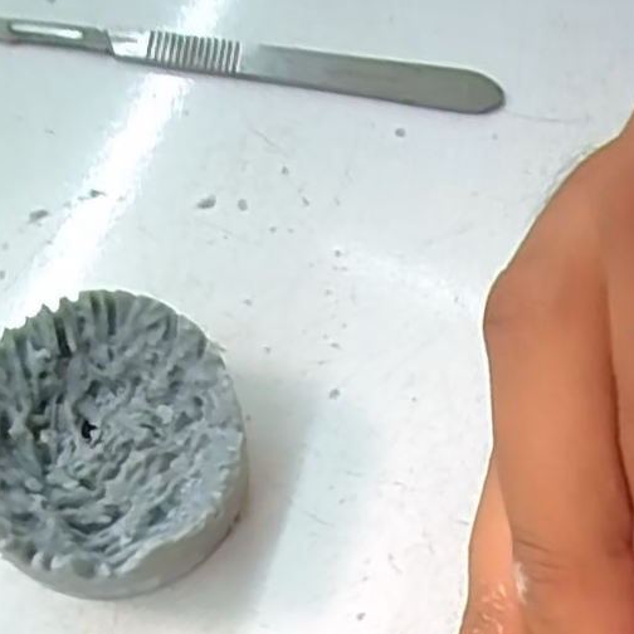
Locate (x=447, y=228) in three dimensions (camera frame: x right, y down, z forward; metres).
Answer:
(0.031, -0.021, 0.206)

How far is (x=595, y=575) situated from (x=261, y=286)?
0.119m

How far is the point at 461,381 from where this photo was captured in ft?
0.620

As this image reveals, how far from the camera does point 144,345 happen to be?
0.164m

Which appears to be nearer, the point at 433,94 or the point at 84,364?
the point at 84,364

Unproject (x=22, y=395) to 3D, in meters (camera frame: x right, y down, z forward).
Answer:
(-0.055, 0.015, 0.160)

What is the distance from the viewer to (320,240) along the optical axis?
0.201 m

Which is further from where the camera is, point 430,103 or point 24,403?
point 430,103

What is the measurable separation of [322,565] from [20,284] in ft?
0.290

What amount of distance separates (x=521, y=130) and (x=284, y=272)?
7.6 centimetres

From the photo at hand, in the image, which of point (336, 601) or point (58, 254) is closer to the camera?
point (336, 601)

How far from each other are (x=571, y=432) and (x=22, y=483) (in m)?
0.105

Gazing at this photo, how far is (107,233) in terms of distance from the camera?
0.195 meters

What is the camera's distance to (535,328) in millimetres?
93

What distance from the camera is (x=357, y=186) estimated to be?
0.208 m

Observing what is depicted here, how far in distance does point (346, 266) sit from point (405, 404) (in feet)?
0.118

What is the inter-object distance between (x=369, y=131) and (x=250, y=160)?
0.104ft

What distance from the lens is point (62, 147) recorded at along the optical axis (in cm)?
20.4

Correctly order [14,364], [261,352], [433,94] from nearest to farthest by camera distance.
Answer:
1. [14,364]
2. [261,352]
3. [433,94]

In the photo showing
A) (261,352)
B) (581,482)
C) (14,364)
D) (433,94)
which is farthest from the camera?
(433,94)

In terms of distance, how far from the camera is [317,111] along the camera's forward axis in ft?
0.713

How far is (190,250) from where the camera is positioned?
197 millimetres

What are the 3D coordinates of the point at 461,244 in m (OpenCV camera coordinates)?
(0.035, -0.017, 0.204)
